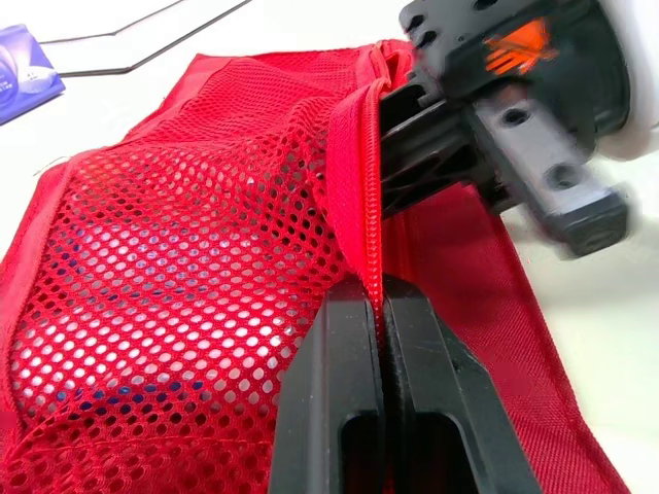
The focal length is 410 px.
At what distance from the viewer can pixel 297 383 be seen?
0.206ft

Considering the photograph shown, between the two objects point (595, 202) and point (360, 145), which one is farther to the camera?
point (360, 145)

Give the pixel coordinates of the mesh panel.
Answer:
(176, 268)

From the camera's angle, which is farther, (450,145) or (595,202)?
(450,145)

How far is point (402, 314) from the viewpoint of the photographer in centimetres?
7.1

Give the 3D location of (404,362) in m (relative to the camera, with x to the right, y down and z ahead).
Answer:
(0.011, 0.018, 0.063)

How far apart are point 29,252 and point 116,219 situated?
0.104 ft

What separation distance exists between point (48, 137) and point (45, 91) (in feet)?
0.36

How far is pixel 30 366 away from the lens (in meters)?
0.11

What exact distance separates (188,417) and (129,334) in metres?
0.03

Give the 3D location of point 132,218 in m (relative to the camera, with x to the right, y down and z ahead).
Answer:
(-0.067, -0.010, 0.134)

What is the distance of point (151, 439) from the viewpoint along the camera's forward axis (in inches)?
3.77

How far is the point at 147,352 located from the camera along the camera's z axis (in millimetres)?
109

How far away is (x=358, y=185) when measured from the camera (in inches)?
3.92

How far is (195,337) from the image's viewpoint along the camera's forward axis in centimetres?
11.0

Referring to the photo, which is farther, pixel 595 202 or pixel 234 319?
pixel 234 319

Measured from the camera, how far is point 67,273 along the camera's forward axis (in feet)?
0.41

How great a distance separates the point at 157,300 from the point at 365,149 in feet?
0.25
